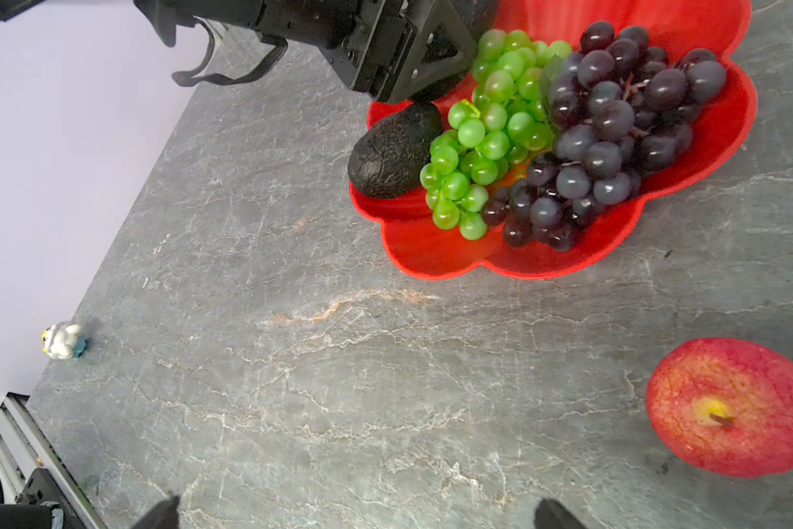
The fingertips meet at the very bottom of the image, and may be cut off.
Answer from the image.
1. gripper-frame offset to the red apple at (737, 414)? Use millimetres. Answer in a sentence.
It's 155 millimetres right, 27 millimetres down and 61 millimetres forward in the gripper's frame.
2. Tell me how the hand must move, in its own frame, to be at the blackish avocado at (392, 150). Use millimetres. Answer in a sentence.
Move the gripper 31 millimetres right, 40 millimetres up and 247 millimetres forward.
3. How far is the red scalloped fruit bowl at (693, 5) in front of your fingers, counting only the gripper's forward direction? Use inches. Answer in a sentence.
Along the gripper's pointing direction, the red scalloped fruit bowl at (693, 5) lies ahead of the fingertips by 9.0 inches.
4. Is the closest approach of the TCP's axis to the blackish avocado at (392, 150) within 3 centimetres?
no
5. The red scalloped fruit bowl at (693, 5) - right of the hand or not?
yes
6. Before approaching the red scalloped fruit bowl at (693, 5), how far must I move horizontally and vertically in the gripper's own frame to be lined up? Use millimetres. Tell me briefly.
It's 209 millimetres right and 123 millimetres up.
